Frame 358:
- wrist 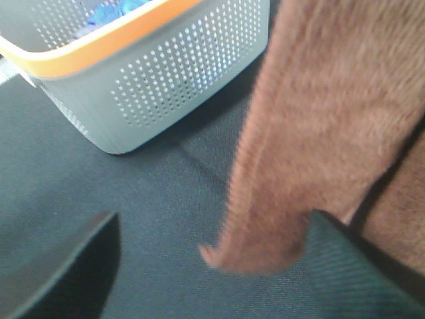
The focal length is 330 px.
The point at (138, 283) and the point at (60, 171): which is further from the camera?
the point at (60, 171)
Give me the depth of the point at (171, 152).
approx. 0.449 m
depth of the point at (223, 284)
approx. 0.352 m
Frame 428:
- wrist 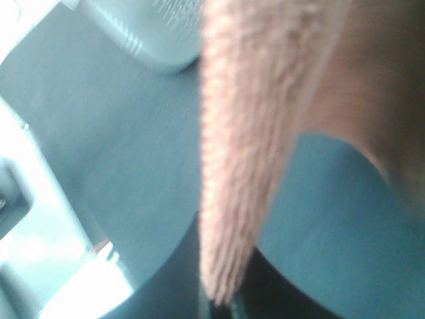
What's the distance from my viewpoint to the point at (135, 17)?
approx. 0.321 m
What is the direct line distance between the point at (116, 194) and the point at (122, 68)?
approx. 0.173 m
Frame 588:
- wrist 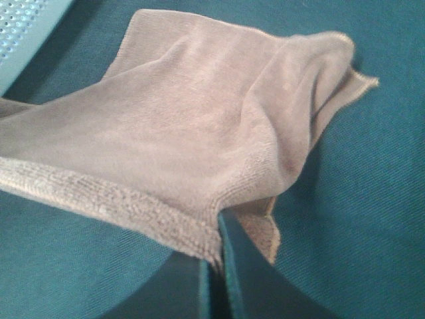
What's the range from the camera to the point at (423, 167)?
approx. 0.234 m
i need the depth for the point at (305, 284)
approx. 0.227 m
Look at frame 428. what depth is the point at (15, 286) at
approx. 0.416 m
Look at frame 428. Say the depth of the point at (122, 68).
approx. 0.455 m
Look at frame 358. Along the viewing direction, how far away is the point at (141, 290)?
approx. 0.357 m
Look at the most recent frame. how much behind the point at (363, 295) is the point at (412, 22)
approx. 0.064 m
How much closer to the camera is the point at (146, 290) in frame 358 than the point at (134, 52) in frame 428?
0.100 m
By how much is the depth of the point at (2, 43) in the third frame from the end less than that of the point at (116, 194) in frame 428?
0.102 m
